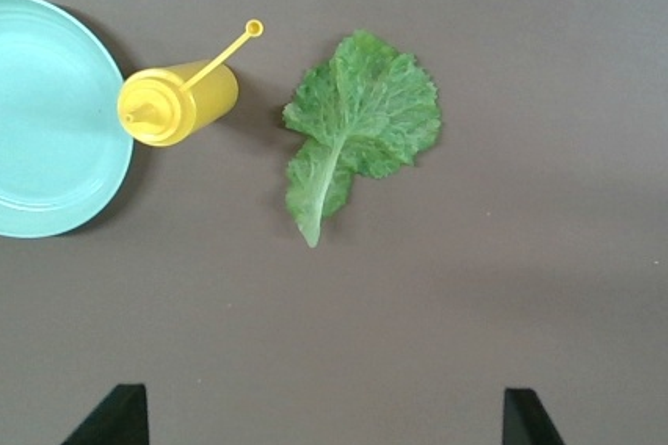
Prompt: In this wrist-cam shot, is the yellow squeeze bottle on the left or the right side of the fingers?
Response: left

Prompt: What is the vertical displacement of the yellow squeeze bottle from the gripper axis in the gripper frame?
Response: 8.4 cm up

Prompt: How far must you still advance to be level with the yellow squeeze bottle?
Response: 20.0 cm

